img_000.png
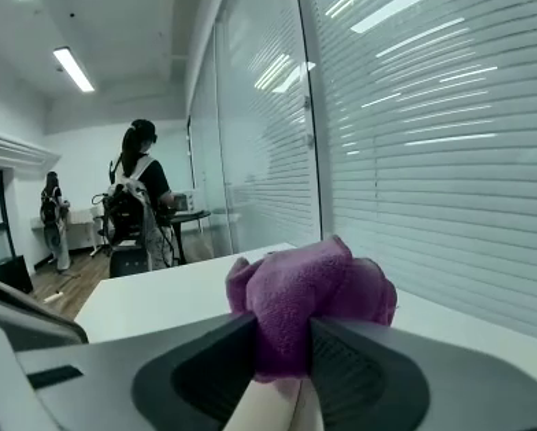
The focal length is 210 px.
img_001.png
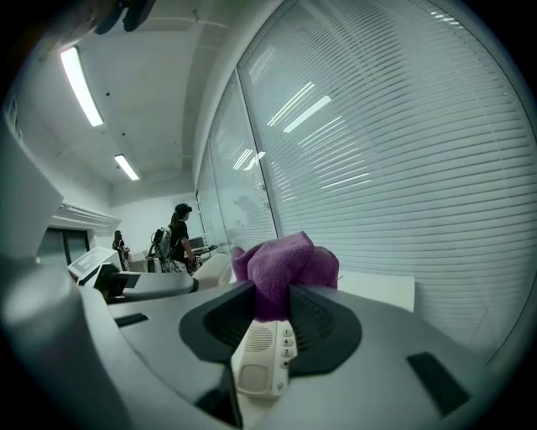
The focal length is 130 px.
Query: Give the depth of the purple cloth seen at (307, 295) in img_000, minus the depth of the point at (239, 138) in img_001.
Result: -31.1 inches
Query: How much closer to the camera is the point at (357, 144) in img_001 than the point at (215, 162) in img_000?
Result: 55.6 inches
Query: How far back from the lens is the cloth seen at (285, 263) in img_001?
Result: about 4.0 inches
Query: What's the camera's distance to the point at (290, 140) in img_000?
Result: about 25.0 inches
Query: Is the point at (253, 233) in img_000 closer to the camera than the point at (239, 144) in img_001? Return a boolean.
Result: false
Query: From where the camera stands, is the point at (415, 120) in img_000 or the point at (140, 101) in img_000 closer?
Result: the point at (415, 120) in img_000
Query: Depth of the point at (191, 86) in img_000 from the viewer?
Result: about 108.0 inches
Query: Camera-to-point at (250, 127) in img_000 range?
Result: about 37.0 inches
